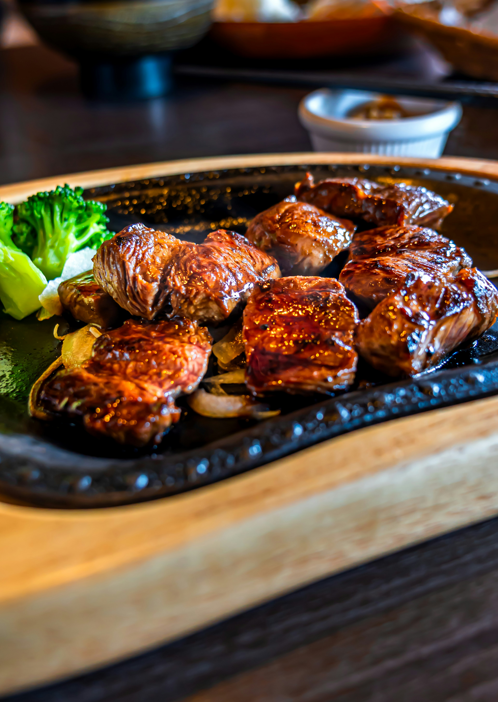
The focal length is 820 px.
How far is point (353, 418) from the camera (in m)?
0.206
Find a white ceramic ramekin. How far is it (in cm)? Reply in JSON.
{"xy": [378, 131], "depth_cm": 39.7}
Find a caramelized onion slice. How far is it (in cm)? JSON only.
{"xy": [228, 406], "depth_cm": 22.5}
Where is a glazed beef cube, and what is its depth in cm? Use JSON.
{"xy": [133, 380], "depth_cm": 22.0}
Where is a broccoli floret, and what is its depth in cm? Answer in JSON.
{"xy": [59, 227], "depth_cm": 28.7}
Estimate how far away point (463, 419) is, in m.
0.202
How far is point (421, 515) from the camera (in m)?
0.200
